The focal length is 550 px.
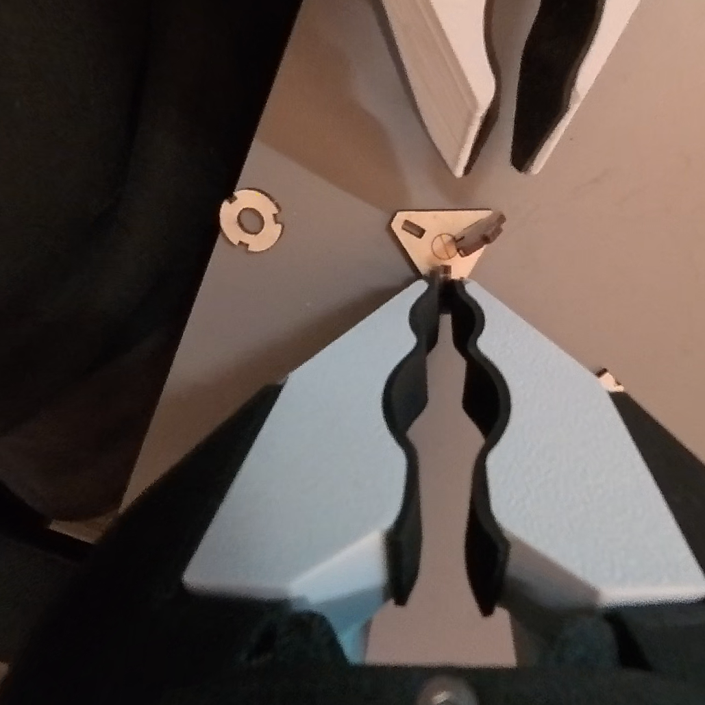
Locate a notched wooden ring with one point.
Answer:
(251, 244)

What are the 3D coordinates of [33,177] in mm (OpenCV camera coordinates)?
(-79, -46, 157)

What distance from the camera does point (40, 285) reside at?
0.179 m

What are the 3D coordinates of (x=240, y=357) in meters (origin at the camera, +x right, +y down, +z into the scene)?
(-0.033, 0.001, 0.184)

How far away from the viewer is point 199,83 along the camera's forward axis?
0.151 m

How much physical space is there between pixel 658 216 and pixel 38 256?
17.4 centimetres

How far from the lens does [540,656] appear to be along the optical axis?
7.4 cm

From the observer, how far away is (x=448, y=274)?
0.154 meters

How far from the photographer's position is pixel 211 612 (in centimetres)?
6.7

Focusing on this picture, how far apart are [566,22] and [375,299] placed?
90mm

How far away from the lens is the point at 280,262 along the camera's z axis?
167 millimetres

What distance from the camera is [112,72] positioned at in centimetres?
14.8

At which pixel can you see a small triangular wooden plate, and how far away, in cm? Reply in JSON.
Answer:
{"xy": [432, 243], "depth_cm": 15.4}

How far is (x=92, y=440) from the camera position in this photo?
0.976 feet
